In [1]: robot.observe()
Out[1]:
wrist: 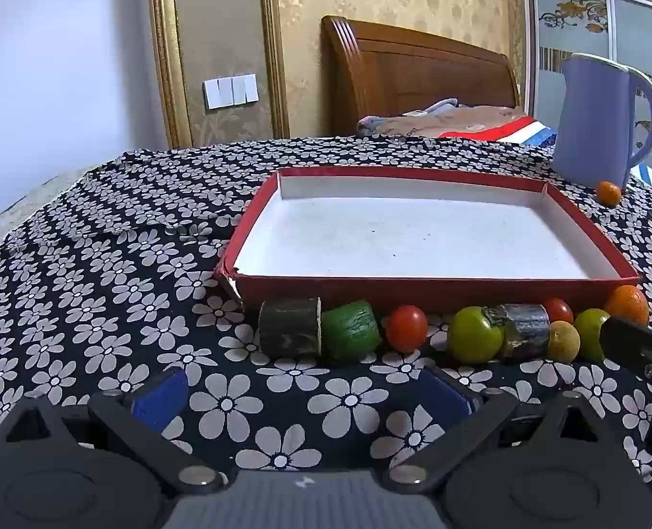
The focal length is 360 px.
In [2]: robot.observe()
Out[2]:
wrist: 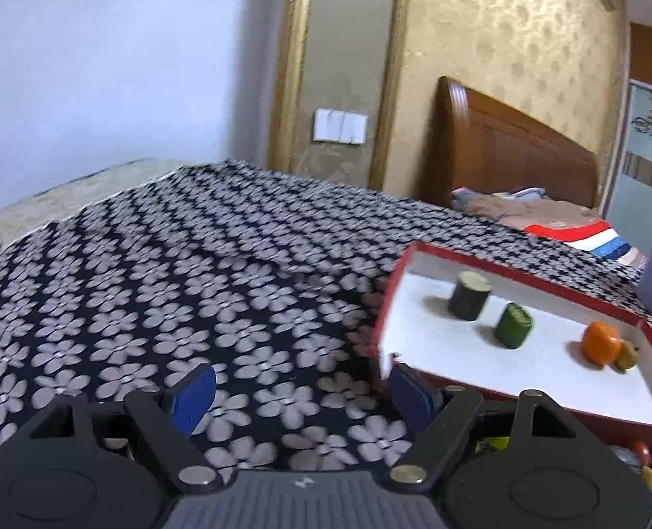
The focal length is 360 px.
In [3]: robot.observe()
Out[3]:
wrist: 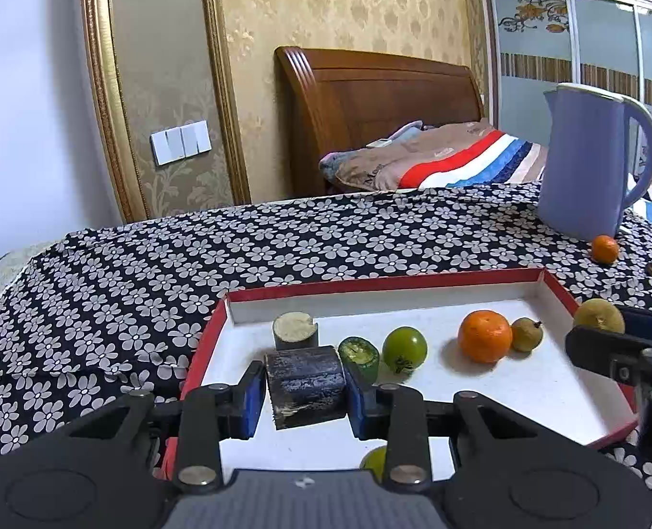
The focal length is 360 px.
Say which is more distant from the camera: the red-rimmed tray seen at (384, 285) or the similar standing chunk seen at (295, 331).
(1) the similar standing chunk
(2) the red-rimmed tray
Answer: (2)
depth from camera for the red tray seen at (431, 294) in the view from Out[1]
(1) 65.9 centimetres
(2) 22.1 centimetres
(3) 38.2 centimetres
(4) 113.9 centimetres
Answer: (2)
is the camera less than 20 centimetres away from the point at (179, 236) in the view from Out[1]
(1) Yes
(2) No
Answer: (2)
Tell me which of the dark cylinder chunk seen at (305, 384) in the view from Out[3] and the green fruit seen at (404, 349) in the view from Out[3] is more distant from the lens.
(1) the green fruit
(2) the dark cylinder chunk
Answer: (1)
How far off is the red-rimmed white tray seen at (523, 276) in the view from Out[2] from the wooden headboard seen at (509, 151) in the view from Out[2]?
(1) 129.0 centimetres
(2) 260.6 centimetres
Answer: (1)
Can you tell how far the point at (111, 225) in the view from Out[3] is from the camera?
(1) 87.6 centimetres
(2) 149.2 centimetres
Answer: (1)
